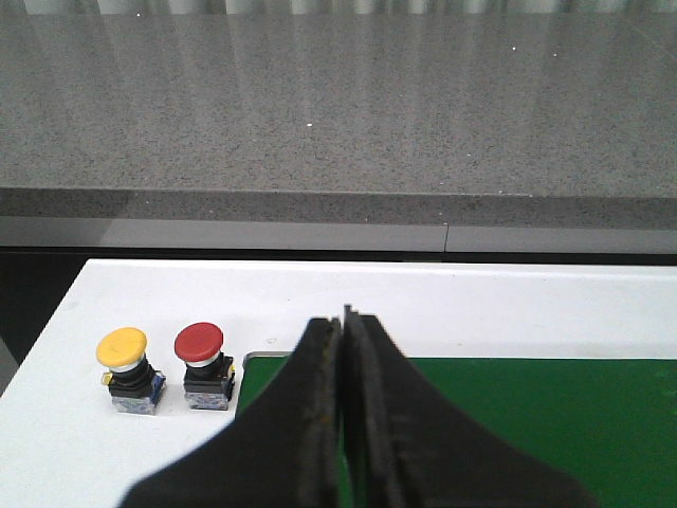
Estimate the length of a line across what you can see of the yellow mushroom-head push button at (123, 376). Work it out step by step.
Physical size ≈ 3.8 cm
Edges: (106, 385), (149, 365)
Apparent size = √((149 − 106)² + (385 − 365)²) = 47 px
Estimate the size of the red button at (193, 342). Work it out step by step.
Physical size ≈ 3.8 cm
Edges: (175, 342), (222, 342)
Apparent size = 222 − 175 = 47 px
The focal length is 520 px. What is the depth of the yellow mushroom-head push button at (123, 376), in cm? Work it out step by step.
Depth = focal length × physical size ÷ apparent size = 520 × 3.8 ÷ 47 = 42.0 cm
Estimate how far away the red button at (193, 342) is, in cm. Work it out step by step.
Depth = focal length × physical size ÷ apparent size = 520 × 3.8 ÷ 47 = 42.0 cm
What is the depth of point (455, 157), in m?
0.586
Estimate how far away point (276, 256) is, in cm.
60.7
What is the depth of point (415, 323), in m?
0.521
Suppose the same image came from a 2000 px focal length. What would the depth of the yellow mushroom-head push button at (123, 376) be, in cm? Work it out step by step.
Depth = focal length × physical size ÷ apparent size = 2000 × 3.8 ÷ 47 = 161.7 cm
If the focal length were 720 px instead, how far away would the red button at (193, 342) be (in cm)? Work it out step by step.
Depth = focal length × physical size ÷ apparent size = 720 × 3.8 ÷ 47 = 58.2 cm
